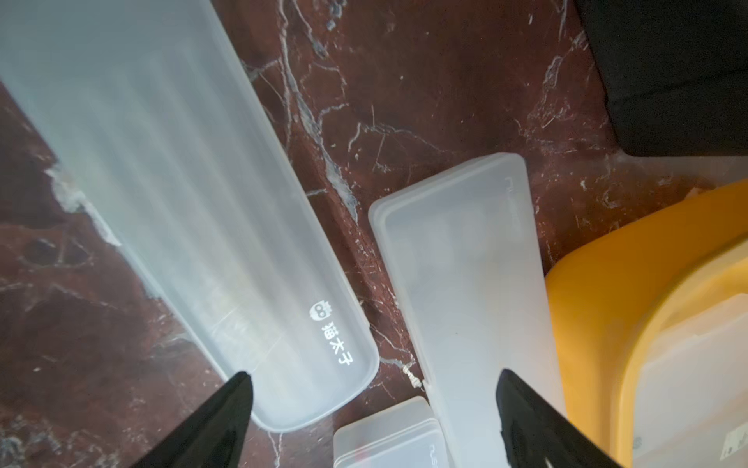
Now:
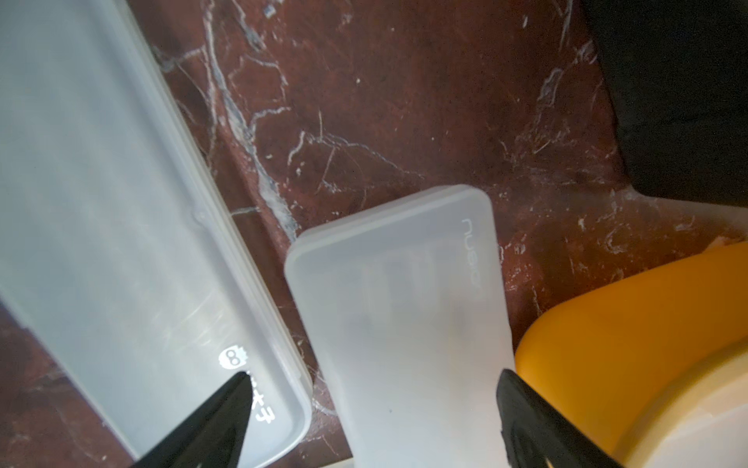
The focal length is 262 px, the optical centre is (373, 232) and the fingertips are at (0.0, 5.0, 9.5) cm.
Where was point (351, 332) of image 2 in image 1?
[423, 276]
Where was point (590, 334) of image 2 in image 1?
[598, 268]
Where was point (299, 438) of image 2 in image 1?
[369, 380]
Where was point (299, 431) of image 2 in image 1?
[370, 374]
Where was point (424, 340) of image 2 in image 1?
[478, 281]
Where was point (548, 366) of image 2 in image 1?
[572, 297]
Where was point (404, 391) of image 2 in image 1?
[464, 323]
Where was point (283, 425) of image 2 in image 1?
[358, 368]
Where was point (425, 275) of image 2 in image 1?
[477, 226]
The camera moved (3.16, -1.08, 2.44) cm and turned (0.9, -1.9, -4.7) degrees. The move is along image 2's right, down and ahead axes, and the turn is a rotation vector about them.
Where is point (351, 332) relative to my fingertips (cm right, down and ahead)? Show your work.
Same point in image 1: (423, 276)
Lens distortion: small
Without the rotation = (423, 276) rotated by (-0.9, 1.9, 4.7) degrees = (428, 285)
Shift in x = 428 - 351 = 77 px
Pixels from centre = 428 - 373 = 55 px
Depth = (focal length * move right - pixels from centre * move ahead) / shift = (262 * 3.16 - 55 * 2.44) / 77 = (827.92 - 134.2) / 77 = 693.72 / 77 = 9.0 cm
Right of the camera ≈ -0.8 cm
Down from the camera ≈ 3.2 cm
Offset = (right, down, depth) - fingertips = (-0.8, 3.2, 9.0) - (0.0, 5.0, 9.5) = (-0.8, -1.8, -0.5) cm
Between the fingers? no
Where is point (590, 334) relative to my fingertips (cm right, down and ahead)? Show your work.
Same point in image 1: (598, 268)
Lens distortion: small, but non-square pixels can throw off triangulation
Estimated depth ≈ 11.4 cm
Right of the camera ≈ 9.5 cm
Down from the camera ≈ 4.1 cm
Offset = (right, down, depth) - fingertips = (9.5, 4.1, 11.4) - (0.0, 5.0, 9.5) = (9.5, -0.9, 1.9) cm
Between the fingers? no
